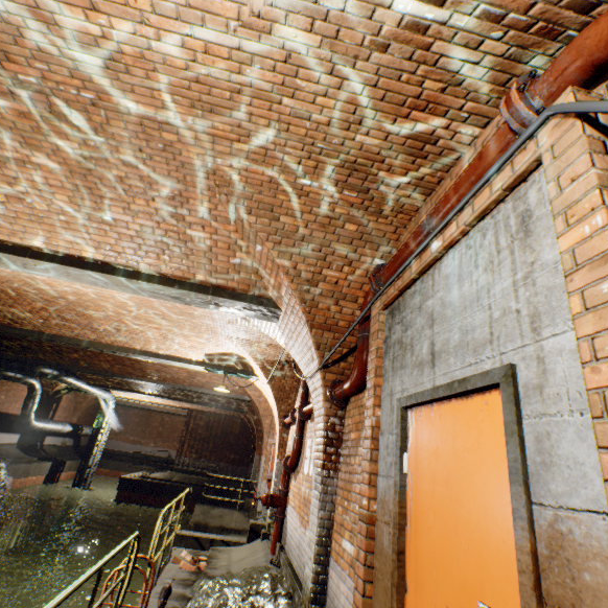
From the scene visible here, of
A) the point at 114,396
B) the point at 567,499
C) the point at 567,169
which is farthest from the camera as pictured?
the point at 114,396

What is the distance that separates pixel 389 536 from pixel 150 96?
12.6ft

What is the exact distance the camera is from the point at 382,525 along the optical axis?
8.47 feet

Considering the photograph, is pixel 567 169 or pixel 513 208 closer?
pixel 567 169

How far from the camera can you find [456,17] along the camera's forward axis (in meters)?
1.81

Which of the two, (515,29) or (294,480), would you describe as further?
(294,480)

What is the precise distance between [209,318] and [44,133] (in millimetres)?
4307

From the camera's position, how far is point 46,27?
90.2 inches

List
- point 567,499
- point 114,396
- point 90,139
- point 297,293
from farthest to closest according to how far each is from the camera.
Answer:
point 114,396 → point 297,293 → point 90,139 → point 567,499

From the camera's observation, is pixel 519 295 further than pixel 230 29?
No

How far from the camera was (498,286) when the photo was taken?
1.89m

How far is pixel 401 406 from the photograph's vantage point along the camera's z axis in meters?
2.65

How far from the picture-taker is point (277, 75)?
238 centimetres

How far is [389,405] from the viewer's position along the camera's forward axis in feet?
9.65

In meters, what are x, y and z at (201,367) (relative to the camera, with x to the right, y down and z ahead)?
(-2.92, 1.80, 9.29)

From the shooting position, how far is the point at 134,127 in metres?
2.96

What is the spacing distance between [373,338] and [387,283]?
1.99 feet

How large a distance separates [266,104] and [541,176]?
6.31 feet

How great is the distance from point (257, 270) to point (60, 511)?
27.3 meters

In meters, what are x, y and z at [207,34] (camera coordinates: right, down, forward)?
(-0.62, -1.72, 2.19)

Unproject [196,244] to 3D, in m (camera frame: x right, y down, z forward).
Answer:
(-1.36, -0.74, 4.22)

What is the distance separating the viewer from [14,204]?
395 centimetres

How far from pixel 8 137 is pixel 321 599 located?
5842mm
